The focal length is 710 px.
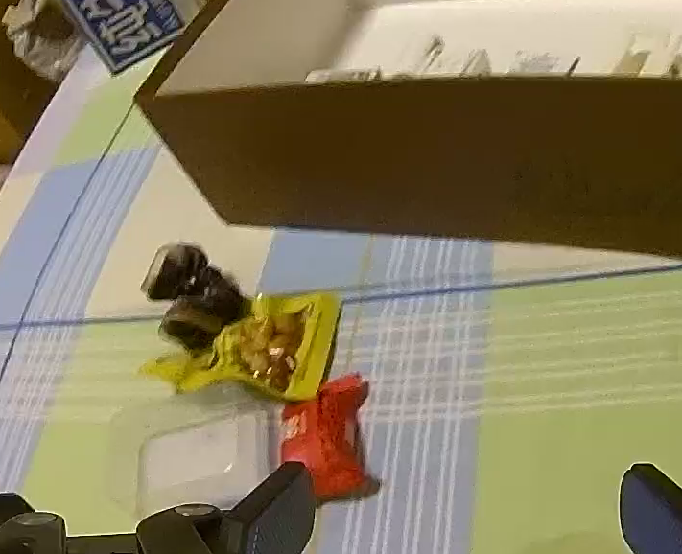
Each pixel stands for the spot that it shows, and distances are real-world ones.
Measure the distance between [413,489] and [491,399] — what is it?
0.058m

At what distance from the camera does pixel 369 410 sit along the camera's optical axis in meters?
0.360

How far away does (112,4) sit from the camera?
0.642 m

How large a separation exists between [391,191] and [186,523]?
304mm

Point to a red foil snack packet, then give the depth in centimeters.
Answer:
[328,436], 33.6 centimeters

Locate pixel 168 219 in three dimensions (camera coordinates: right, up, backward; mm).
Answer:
(-128, 42, -519)

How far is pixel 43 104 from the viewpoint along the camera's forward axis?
1.347 metres

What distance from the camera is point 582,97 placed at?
277 millimetres

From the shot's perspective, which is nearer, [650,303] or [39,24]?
[650,303]

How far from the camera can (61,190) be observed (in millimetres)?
610

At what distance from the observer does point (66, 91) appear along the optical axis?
2.398ft

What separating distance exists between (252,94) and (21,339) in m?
0.287

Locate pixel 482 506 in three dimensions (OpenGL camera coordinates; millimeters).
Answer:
(61, -103, -304)

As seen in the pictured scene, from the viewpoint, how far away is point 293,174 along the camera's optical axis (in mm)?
406

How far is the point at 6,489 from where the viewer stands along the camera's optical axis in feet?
1.405

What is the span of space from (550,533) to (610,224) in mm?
154

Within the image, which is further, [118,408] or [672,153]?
[118,408]

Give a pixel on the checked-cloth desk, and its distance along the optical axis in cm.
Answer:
[662, 410], 29.6 cm

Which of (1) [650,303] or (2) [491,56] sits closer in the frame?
(1) [650,303]
